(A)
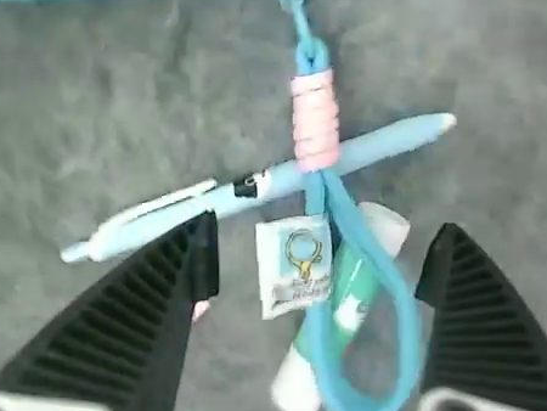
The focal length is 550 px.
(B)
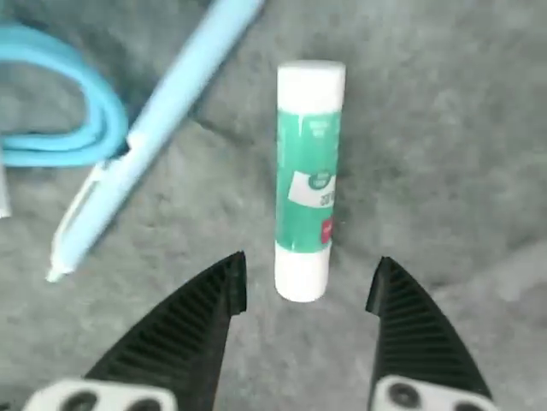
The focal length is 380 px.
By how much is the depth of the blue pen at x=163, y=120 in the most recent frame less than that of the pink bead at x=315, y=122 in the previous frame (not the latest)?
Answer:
0.046 meters
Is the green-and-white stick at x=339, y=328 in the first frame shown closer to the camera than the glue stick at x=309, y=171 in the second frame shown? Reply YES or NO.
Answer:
NO
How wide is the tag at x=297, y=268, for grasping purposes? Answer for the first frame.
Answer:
Around 0.026 meters
